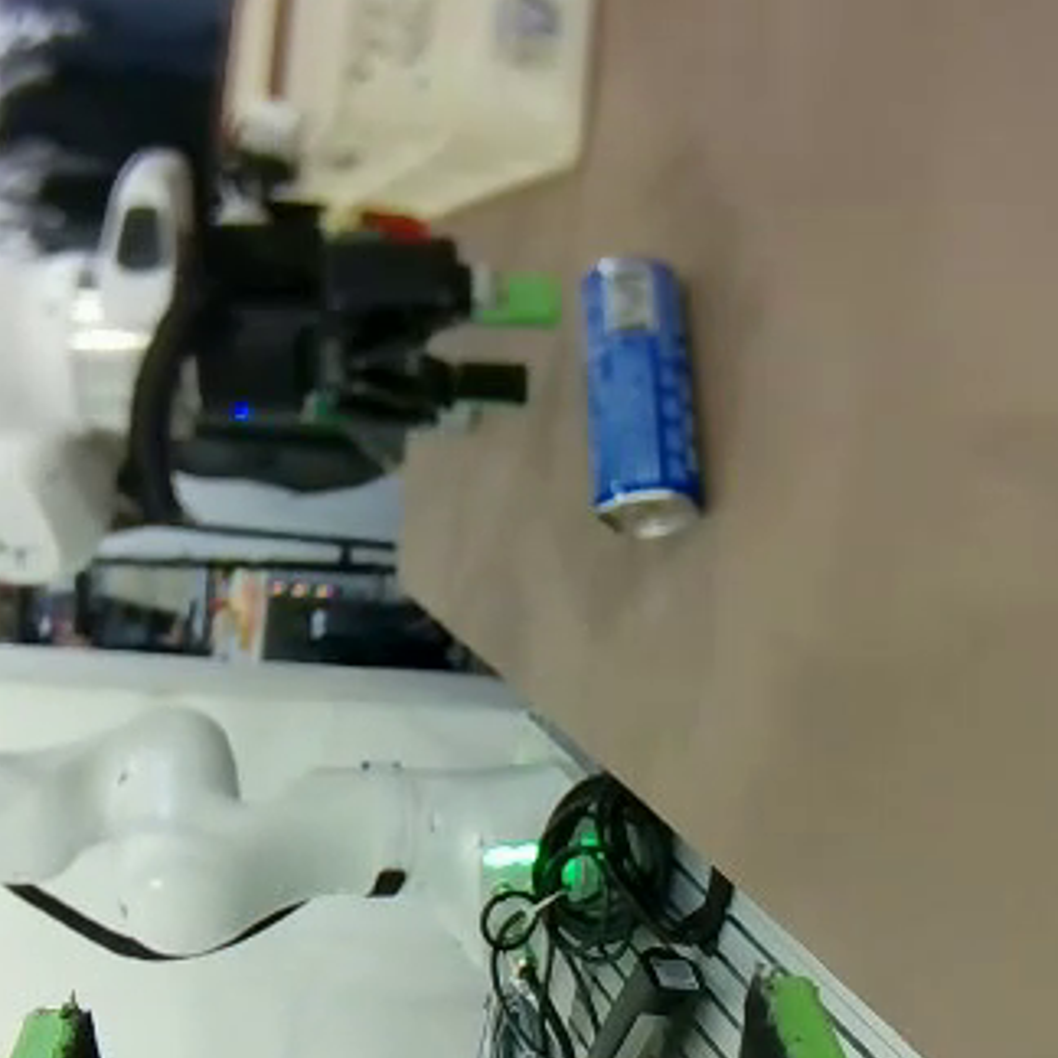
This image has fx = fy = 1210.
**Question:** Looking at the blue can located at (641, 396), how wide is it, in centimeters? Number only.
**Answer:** 5.1

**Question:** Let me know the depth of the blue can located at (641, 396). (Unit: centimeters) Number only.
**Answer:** 55.7

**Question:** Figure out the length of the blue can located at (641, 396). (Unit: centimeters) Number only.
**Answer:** 14.0

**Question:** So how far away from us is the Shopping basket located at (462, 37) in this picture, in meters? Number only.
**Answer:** 0.686

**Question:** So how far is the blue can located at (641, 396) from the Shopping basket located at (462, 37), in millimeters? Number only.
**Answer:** 301

